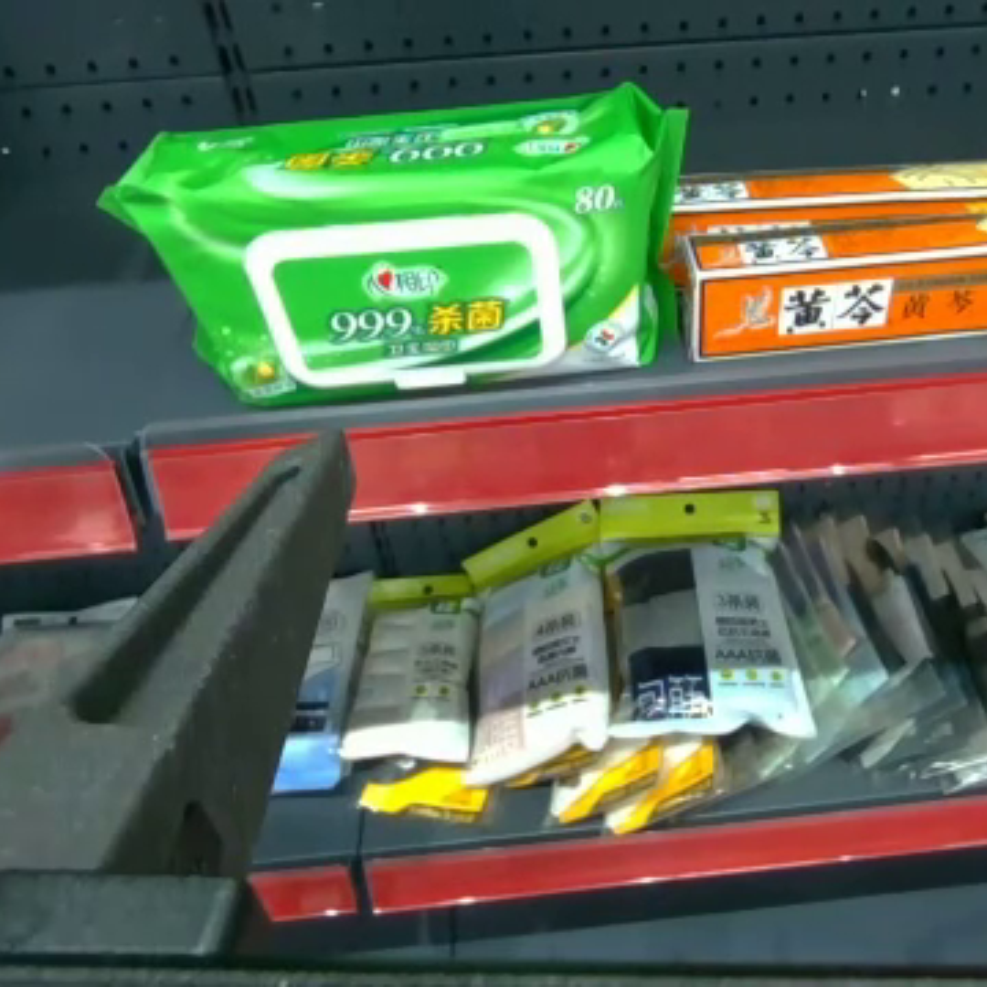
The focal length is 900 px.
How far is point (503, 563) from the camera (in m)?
0.84
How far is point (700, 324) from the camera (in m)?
0.41
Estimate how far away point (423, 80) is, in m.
0.59
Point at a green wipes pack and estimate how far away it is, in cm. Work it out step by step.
Position in the image: (401, 250)
Edges: (388, 116), (417, 386)
Span in the image = sqrt((417 - 388)^2 + (386 - 116)^2) = 272 px
Real span ≈ 11.2 cm
Distance from the camera = focal length * real span / span in the image = 900 * 11.2 / 272 = 37.1 cm
